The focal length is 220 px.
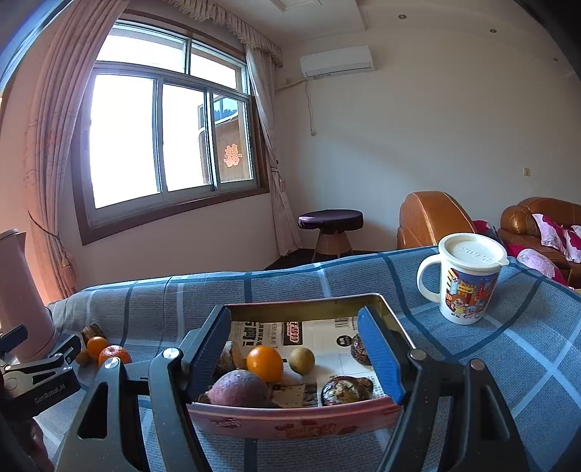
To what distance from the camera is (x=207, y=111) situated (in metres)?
1.49

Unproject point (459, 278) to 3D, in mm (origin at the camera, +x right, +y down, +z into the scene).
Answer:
(193, 33, 203)

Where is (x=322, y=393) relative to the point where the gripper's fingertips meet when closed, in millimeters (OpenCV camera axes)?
(24, 83, 28)

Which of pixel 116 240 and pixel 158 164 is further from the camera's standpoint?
pixel 158 164

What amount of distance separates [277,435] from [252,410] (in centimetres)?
3.8

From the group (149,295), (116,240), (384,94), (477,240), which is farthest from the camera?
(384,94)

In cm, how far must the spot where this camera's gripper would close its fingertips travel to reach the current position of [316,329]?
15.2

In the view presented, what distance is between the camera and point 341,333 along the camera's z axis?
256mm

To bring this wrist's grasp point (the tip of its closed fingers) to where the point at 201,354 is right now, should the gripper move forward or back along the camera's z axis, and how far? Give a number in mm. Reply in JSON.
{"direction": "back", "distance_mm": 55}

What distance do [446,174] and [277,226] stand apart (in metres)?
1.90

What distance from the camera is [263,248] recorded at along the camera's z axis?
223.7 cm

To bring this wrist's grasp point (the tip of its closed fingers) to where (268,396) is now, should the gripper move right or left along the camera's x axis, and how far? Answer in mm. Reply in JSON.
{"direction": "left", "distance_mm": 20}

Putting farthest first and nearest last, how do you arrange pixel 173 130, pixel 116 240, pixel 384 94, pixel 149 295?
pixel 384 94, pixel 173 130, pixel 116 240, pixel 149 295

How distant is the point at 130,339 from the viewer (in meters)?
0.25

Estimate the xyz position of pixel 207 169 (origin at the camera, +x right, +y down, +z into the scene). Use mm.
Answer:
(-697, -654, 1643)

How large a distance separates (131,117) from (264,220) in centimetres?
159.1

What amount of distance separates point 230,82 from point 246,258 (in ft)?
6.06

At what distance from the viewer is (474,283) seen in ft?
0.62

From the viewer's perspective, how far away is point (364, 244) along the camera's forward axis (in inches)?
95.24

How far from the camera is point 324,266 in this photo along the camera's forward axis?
0.32 meters

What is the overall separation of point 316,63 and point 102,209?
95.53 inches

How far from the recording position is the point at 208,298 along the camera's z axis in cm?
29.3

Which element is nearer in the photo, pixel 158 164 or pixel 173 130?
pixel 158 164

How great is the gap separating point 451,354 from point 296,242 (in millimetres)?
2354

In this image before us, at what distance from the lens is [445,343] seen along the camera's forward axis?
200 millimetres

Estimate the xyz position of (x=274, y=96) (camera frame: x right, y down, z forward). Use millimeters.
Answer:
(-212, -1768, 2116)

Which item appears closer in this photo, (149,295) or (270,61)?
(149,295)
